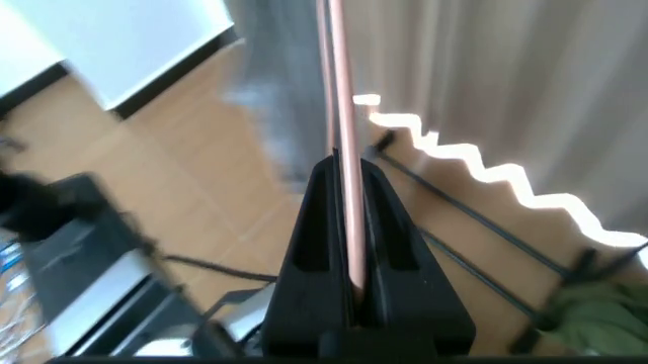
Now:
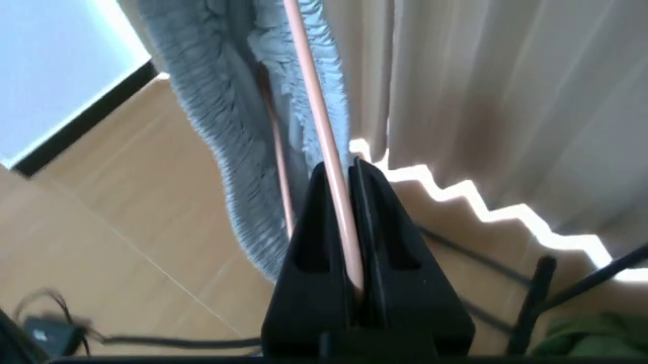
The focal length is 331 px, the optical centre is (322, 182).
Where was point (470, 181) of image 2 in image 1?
[516, 165]
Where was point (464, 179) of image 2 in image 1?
[510, 162]
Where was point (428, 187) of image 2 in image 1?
[472, 167]
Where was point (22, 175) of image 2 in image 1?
[118, 117]
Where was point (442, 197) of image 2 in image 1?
[484, 178]
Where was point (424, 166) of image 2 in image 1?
[472, 145]
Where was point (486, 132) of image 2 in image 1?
[537, 111]
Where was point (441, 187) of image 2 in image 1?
[486, 166]
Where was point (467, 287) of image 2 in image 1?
[494, 265]
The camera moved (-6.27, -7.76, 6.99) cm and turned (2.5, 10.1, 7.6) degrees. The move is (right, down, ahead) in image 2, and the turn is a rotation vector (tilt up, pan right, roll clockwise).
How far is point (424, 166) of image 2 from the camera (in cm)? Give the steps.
Match in image 1: (472, 145)
Lens distortion: small
Corrected for the turn = (472, 145) rotated by (-2.5, -10.1, -7.6) degrees = (401, 147)
Shift in x = 401 - 424 = -23 px
Pixels from centre = 401 - 322 = 79 px
Depth = (focal length · move right - pixels from centre · move ahead) / shift = (331 · (-6.27) - 79 · 6.99) / (-23) = (-2075.37 - 552.21) / (-23) = -2627.58 / (-23) = 114.2 cm
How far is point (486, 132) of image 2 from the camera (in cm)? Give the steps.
Match in image 1: (537, 111)
Lens distortion: small
Corrected for the turn = (537, 111) rotated by (-2.5, -10.1, -7.6) degrees = (452, 110)
Shift in x = 452 - 486 = -34 px
Pixels from centre = 452 - 322 = 130 px
Depth = (focal length · move right - pixels from centre · move ahead) / shift = (331 · (-6.27) - 130 · 6.99) / (-34) = (-2075.37 - 908.7) / (-34) = -2984.07 / (-34) = 87.8 cm
